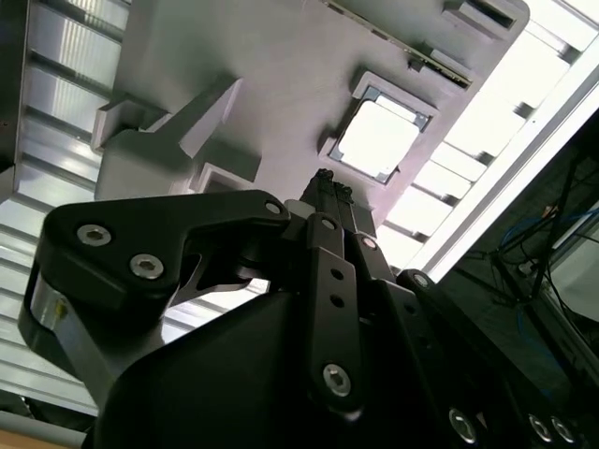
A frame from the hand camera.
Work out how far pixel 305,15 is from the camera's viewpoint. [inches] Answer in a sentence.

Pixel 305,15 lies at roughly 8.7 inches from the camera.

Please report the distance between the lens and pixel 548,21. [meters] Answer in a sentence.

The camera sees pixel 548,21 at a depth of 0.224 meters.

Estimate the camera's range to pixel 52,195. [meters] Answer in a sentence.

The estimated depth of pixel 52,195 from the camera is 0.302 meters.

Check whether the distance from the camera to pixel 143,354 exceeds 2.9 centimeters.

yes

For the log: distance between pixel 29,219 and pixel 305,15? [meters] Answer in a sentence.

The direct distance between pixel 29,219 and pixel 305,15 works out to 0.280 meters.

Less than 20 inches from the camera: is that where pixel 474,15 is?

yes

